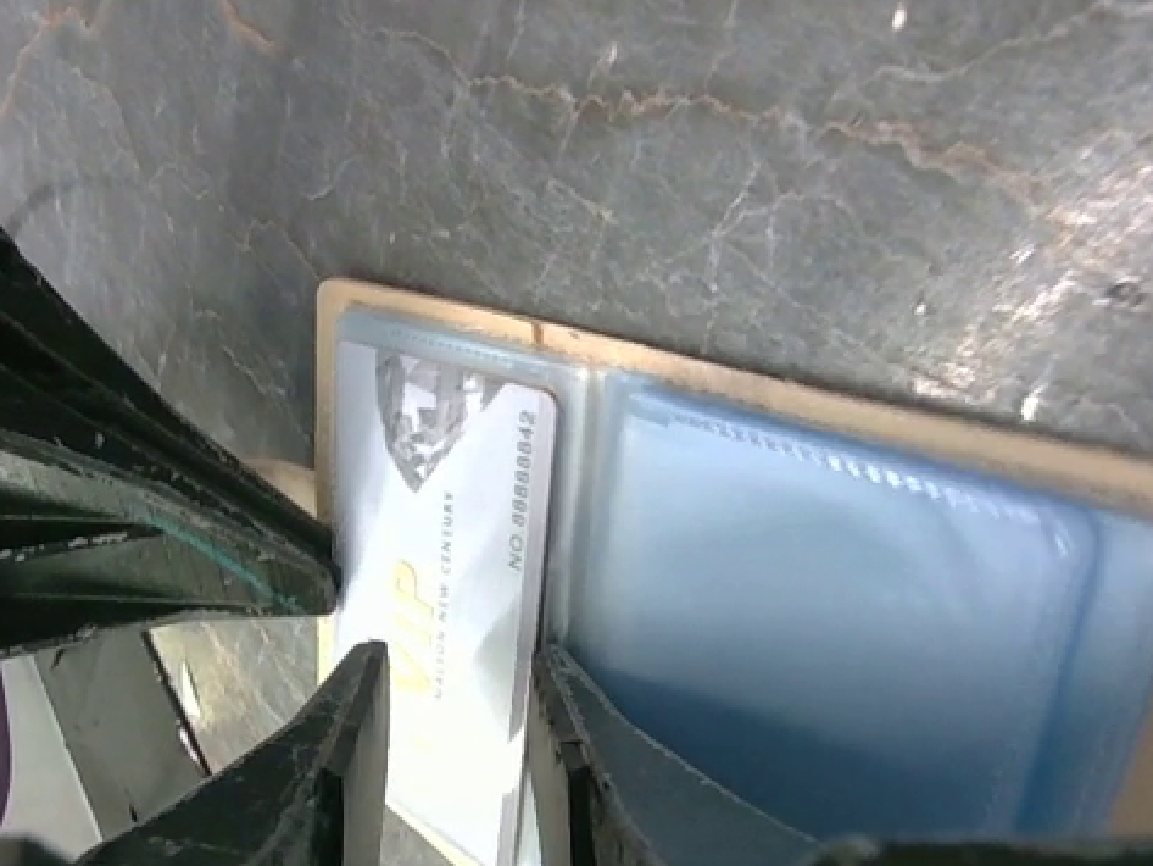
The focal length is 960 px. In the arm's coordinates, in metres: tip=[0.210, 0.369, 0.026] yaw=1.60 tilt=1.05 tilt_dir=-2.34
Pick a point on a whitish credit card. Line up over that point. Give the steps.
Whitish credit card: at (442, 457)
Spot straight below the gripper: (510, 649)
Error right in the image ≈ -0.015 m
Error up in the image ≈ 0.030 m
Image right, in the arm's axes = (cos(yaw), sin(yaw)) = (cos(1.60), sin(1.60)) = (-0.029, 1.000)
Image up, in the arm's axes = (-sin(yaw), cos(yaw)) = (-1.000, -0.029)
Move = error right × image right + error up × image up = -0.015 × (-0.029, 1.000) + 0.030 × (-1.000, -0.029) = (-0.030, -0.016) m
New position = tip + move = (0.210, 0.369) + (-0.030, -0.016) = (0.180, 0.353) m
Distance to move = √((-0.030)² + (-0.016)²) = 0.034 m
Lined up to begin with (within 0.02 m)? 0.034 ≥ 0.02, so no
